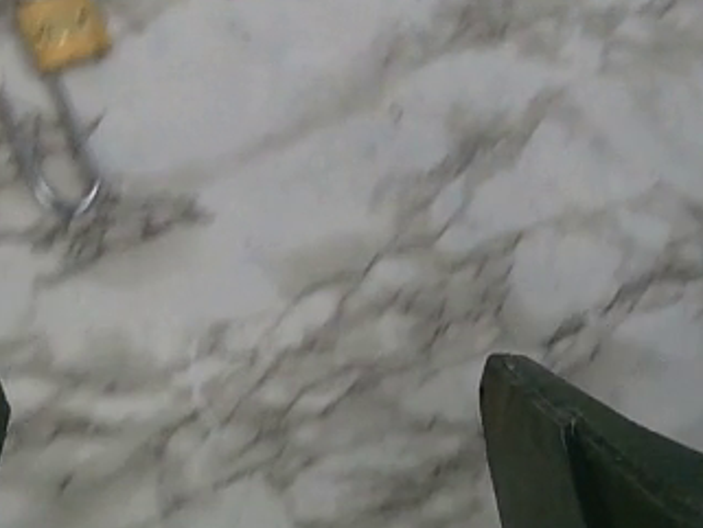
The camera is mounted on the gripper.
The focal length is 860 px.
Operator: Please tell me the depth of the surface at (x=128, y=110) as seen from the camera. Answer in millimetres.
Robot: 331
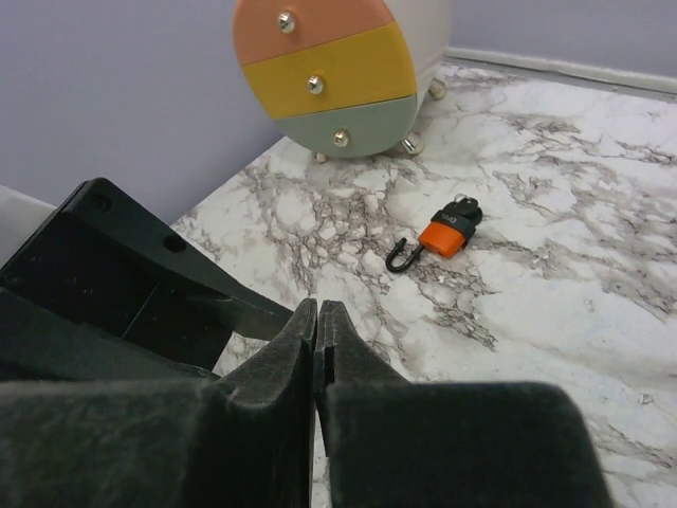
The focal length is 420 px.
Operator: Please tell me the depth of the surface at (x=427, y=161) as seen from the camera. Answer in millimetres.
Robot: 532
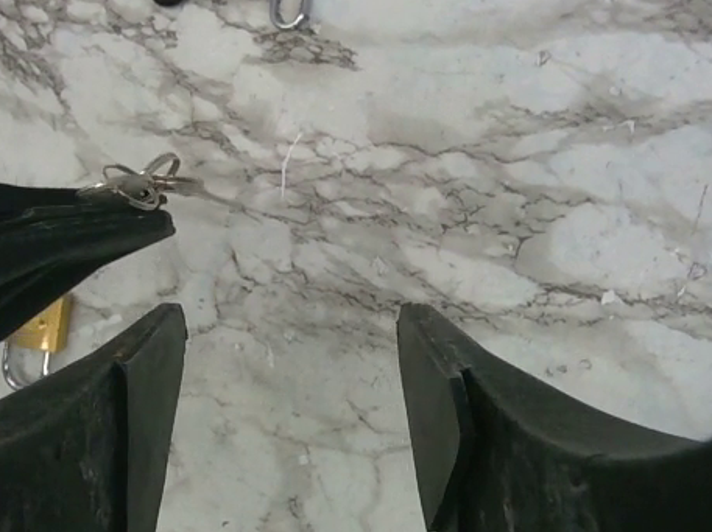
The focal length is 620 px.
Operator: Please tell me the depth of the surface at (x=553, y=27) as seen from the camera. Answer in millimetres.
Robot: 333
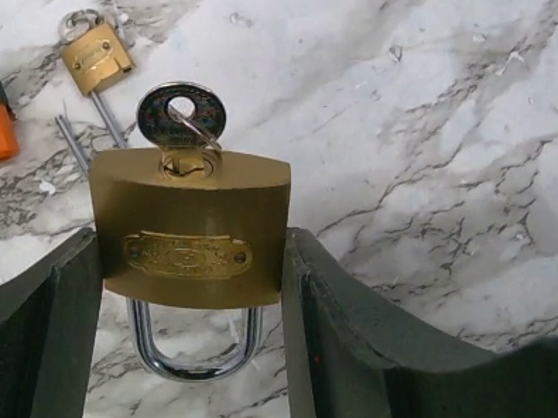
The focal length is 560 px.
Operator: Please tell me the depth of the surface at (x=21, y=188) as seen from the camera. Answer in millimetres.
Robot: 262
